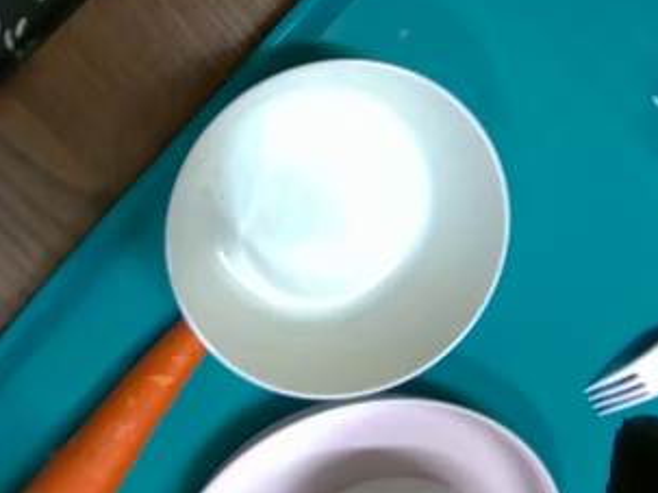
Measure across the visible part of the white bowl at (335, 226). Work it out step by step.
Actual size ~ 11.9 cm
Edges: (168, 230), (507, 230)
Size in the image = 507 - 168 = 339 px
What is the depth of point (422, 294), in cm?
27.4
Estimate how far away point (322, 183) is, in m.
0.28
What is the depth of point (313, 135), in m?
0.28
